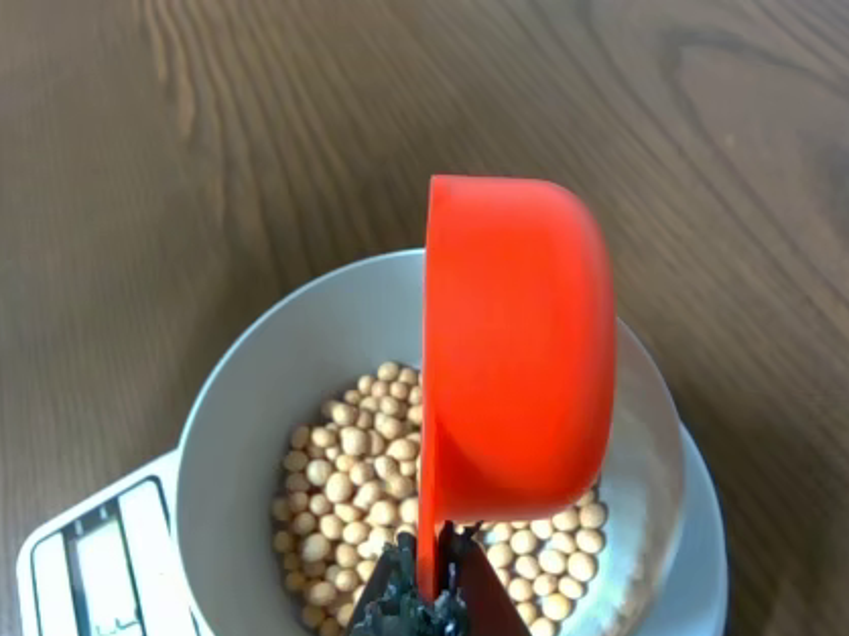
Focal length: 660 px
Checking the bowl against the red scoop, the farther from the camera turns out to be the bowl.
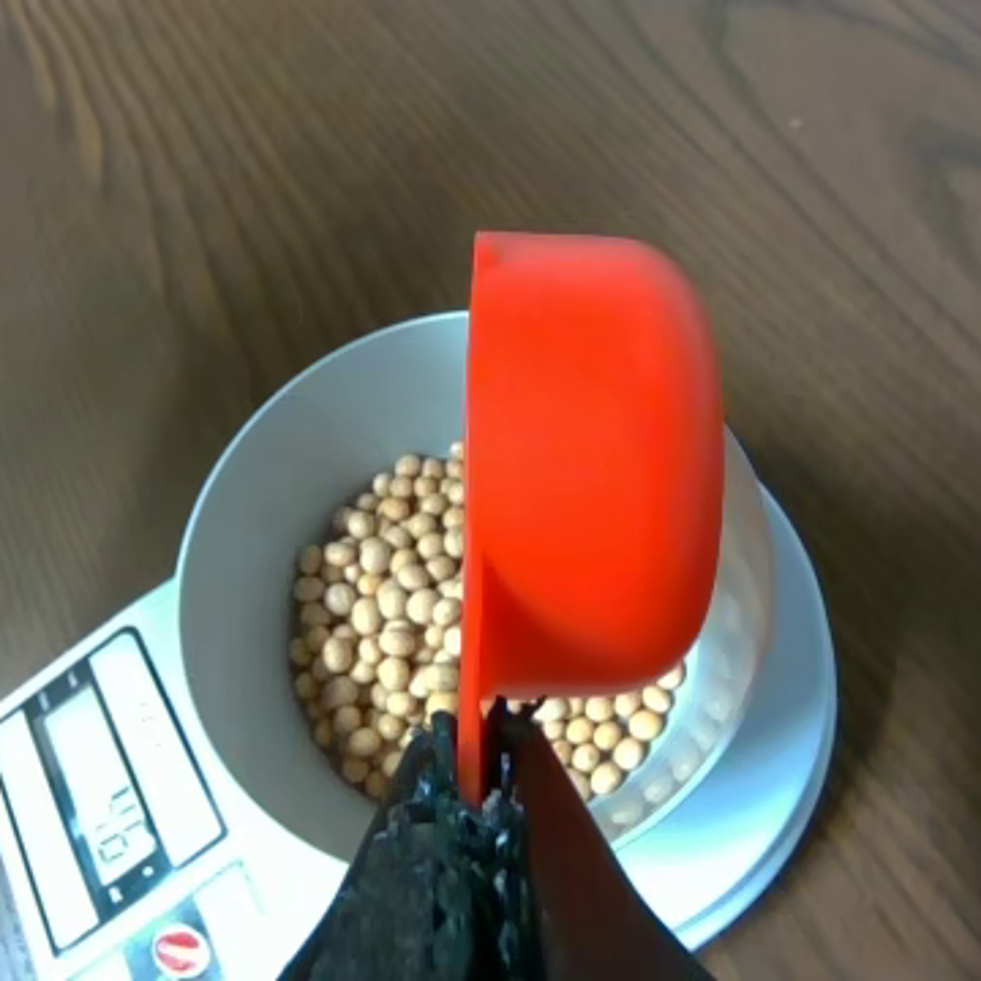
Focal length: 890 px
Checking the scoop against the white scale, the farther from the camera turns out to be the white scale.
